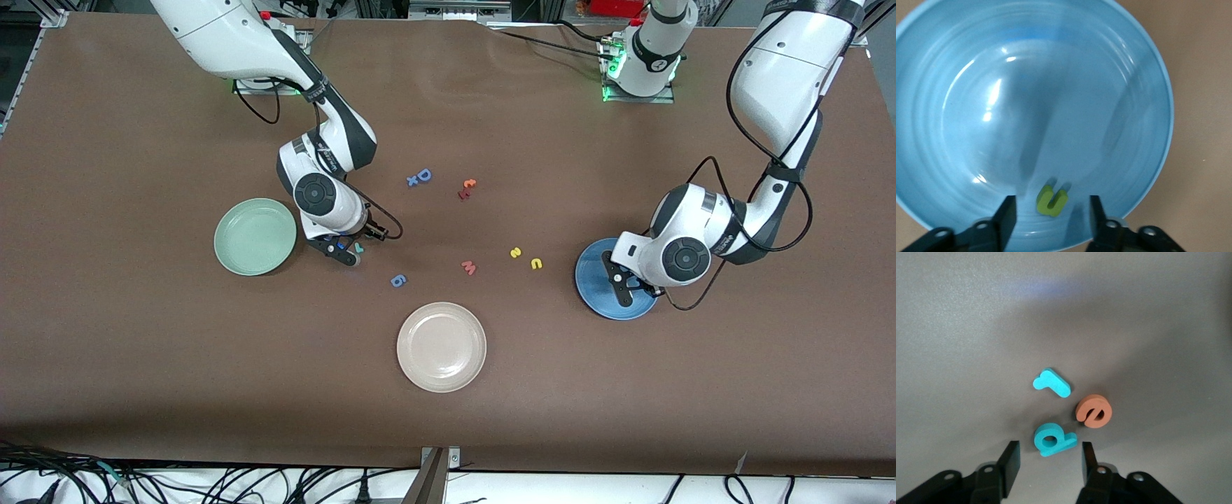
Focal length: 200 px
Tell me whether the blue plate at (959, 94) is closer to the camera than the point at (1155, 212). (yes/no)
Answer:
Yes.
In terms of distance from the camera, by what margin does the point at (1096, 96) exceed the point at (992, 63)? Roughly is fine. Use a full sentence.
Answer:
The point at (1096, 96) sits deeper in the scene than the point at (992, 63), by 21 mm.
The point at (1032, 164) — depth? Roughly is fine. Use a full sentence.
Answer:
From where the picture was taken, the point at (1032, 164) is about 161 mm away.
